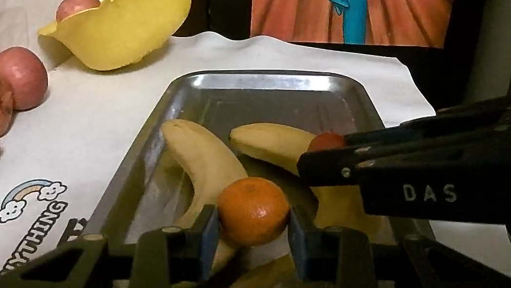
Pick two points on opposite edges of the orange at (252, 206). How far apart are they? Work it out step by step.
Real size ≈ 3.0 cm
Edge pixels: (246, 178), (262, 244)
Size in pixels = √((262 − 246)² + (244 − 178)²) = 68 px
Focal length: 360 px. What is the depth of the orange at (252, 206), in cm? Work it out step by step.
Depth = focal length × real size ÷ size in pixels = 360 × 3.0 ÷ 68 = 15.9 cm
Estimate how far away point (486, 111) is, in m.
0.155
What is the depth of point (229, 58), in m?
0.488
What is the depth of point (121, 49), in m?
0.393
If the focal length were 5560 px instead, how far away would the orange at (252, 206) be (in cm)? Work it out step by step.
Depth = focal length × real size ÷ size in pixels = 5560 × 3.0 ÷ 68 = 245.3 cm
